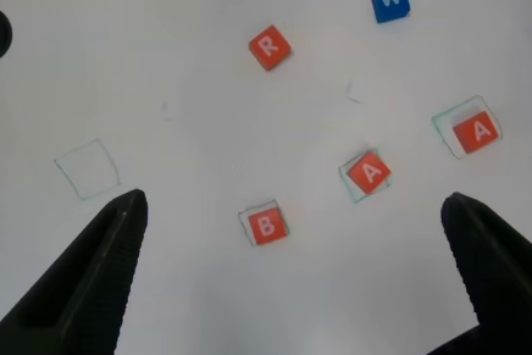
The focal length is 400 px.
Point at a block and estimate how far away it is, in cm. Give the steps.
Position in the image: (270, 48)
Opposite edges: (259, 34), (280, 60)
Apparent size = √((280 − 259)² + (60 − 34)²) = 33 px
Real size ≈ 3.1 cm
Depth = focal length × real size ÷ apparent size = 400 × 3.1 ÷ 33 = 37.6 cm
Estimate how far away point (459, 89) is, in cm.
39.8
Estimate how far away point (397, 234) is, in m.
0.395
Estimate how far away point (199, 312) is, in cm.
39.1
